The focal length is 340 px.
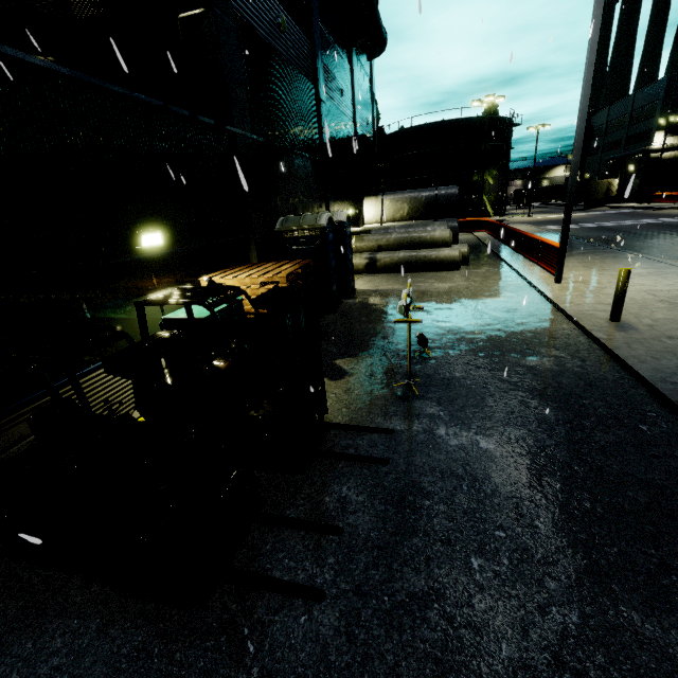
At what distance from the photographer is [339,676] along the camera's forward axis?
239 centimetres

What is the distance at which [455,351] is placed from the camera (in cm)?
730

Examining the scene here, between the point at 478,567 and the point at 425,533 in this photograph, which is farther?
the point at 425,533

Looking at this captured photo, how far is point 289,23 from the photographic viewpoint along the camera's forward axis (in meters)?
12.1

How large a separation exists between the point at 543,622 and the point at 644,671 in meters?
0.59

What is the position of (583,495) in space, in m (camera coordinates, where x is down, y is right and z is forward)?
(1.67, 2.61, 3.62)

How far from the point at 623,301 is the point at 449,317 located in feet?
12.3

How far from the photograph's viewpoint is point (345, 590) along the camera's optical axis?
2.93 m

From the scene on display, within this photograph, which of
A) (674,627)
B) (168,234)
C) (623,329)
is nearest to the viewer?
(674,627)

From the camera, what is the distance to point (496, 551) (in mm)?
3137

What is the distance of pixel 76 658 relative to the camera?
8.64 ft

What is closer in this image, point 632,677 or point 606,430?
point 632,677

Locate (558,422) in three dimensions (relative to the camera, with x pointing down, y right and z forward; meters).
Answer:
(1.17, 3.11, 4.79)

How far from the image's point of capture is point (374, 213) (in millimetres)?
20828

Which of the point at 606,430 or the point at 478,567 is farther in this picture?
the point at 606,430

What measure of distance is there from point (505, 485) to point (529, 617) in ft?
4.47

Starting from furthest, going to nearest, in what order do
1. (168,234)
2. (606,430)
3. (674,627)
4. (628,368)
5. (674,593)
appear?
(168,234) > (628,368) > (606,430) > (674,593) > (674,627)

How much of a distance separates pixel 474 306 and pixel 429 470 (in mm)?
7138

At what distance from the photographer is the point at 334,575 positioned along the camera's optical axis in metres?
3.05

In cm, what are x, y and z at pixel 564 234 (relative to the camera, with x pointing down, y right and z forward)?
(-328, 707, 1065)

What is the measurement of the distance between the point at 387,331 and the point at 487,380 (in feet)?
10.7

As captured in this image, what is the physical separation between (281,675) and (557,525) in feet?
9.08

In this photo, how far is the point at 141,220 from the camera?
19.9ft
